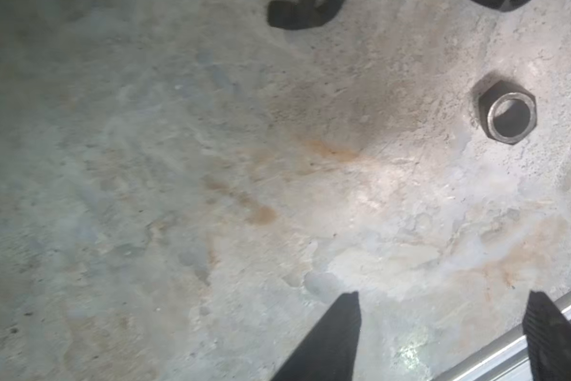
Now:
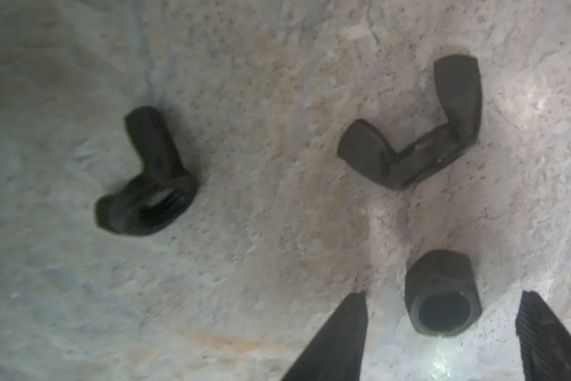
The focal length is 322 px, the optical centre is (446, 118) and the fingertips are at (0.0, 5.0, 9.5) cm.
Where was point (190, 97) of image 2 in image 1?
out of view
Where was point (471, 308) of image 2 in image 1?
[530, 117]
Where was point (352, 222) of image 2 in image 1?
[446, 50]
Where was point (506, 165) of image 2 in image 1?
[560, 14]
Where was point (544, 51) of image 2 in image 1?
out of view
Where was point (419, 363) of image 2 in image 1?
[474, 188]
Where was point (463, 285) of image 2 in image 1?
[527, 98]
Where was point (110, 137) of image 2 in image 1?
out of view
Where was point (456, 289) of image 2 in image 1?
[522, 99]
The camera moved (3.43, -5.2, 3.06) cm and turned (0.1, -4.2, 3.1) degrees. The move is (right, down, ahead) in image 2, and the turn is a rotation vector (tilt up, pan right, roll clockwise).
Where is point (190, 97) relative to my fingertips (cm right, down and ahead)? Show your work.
In image 1: out of view, so can't triangulate
Estimated depth ≈ 7.6 cm
Right of the camera = (x − centre x) × depth / focal length = (190 − 446) × 7.6 / 322 = -6.0 cm
Down from the camera = (y − centre y) × depth / focal length = (97 − 118) × 7.6 / 322 = -0.5 cm
From the fingertips = (right, down, depth) − fingertips = (-6.0, -0.5, 7.6) − (0.0, 5.0, 9.5) = (-6.0, -5.5, -1.9) cm
Would closing now pinch that exact spot? no
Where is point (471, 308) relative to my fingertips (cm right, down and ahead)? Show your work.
In image 1: (530, 117)
Lens distortion: small
Without the rotation = (530, 117) rotated by (-0.1, 4.2, -3.1) degrees = (556, 112)
Parallax in y = 112 − 308 = -196 px
Pixels from centre = 112 − 118 = -6 px
Depth = (focal length × move down − pixels from centre × move ahead) / parallax = (322 × (-5.2) − (-6) × 3.06) / (-196) = (-1674.4 − (-18.36)) / (-196) = -1656.04 / (-196) = 8.4 cm
Right of the camera ≈ 0.7 cm
Down from the camera ≈ 4.6 cm
From the fingertips = (right, down, depth) − fingertips = (0.7, 4.6, 8.4) − (0.0, 5.0, 9.5) = (0.7, -0.4, -1.1) cm
Would closing now pinch that exact spot? yes
